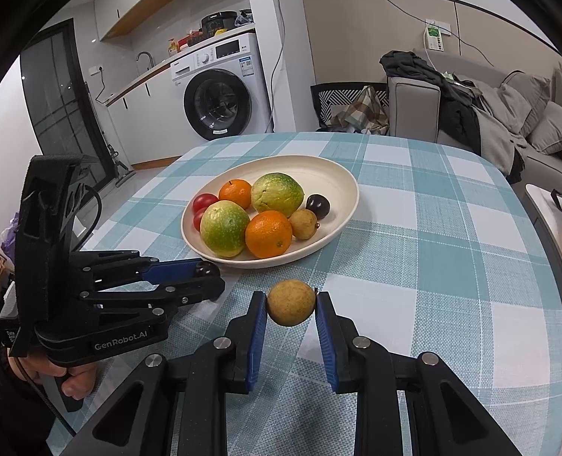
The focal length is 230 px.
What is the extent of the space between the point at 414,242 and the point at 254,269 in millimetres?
165

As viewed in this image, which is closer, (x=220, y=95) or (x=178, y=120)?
(x=220, y=95)

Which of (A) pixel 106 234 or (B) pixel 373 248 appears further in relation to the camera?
(A) pixel 106 234

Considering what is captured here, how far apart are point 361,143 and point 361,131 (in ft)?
4.087

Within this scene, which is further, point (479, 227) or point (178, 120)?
point (178, 120)

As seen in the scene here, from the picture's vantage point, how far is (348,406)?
11.2 cm

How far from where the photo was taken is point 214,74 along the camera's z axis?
1.142m

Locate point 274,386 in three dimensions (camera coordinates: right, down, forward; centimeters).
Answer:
(-0.6, 11.0, 13.2)

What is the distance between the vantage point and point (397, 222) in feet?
0.761

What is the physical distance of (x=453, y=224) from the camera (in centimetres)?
21.5

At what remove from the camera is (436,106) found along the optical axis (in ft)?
2.485

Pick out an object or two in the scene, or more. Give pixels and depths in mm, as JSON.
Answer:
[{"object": "tan round fruit", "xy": [291, 302], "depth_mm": 113}]

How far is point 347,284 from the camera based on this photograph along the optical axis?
188mm

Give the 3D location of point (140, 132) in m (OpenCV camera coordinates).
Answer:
(-1.464, -1.018, 1.919)

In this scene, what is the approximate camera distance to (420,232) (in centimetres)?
21.6

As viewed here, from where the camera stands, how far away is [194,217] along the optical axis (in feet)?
0.827

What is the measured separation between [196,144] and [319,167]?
5.825 feet

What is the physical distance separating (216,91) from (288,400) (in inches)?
70.09
